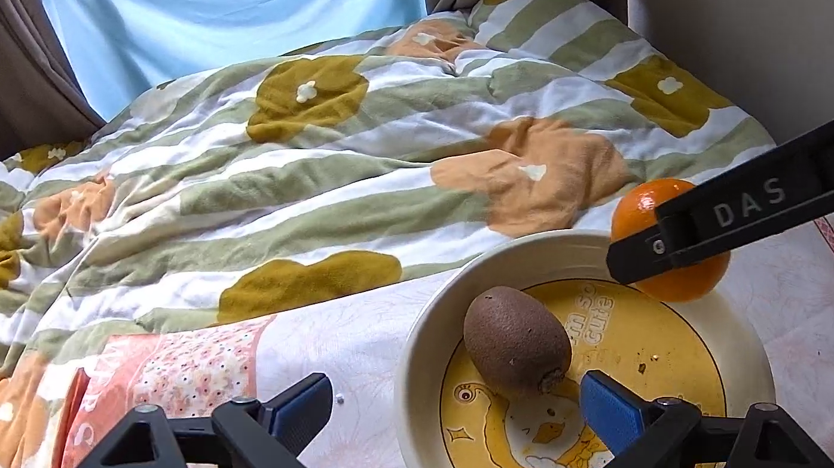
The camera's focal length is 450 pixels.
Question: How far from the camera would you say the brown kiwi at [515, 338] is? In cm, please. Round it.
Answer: Looks like 22cm.

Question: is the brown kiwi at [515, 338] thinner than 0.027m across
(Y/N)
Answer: N

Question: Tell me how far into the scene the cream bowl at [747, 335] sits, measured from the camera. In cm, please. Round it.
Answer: 21cm.

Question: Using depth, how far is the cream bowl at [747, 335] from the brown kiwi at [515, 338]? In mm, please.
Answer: Somewhere around 135mm.

